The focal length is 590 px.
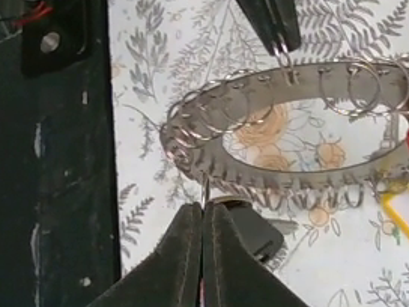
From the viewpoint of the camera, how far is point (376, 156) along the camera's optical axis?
352 millimetres

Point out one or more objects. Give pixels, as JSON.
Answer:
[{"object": "dark-headed key", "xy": [255, 232]}, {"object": "keyring", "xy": [315, 173]}]

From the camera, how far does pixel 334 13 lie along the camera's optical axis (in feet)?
1.317

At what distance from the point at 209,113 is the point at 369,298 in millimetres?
155

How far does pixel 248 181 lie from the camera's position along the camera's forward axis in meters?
0.337

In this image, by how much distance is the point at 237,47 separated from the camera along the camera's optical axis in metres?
0.428

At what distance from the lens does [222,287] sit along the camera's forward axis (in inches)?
3.56

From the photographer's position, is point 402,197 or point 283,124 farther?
point 283,124

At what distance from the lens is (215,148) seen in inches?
10.95

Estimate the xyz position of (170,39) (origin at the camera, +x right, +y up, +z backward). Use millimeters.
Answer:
(-26, 88, -458)

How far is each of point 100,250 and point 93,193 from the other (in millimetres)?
45

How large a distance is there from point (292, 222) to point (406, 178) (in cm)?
7.1

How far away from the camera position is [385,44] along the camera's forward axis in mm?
377

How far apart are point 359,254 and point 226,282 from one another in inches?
10.33

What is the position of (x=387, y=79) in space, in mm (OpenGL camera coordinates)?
(70, 28, -224)

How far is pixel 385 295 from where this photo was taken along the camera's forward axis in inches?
12.73

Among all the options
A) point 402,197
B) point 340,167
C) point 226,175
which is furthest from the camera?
point 340,167

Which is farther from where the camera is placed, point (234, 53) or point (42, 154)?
point (42, 154)
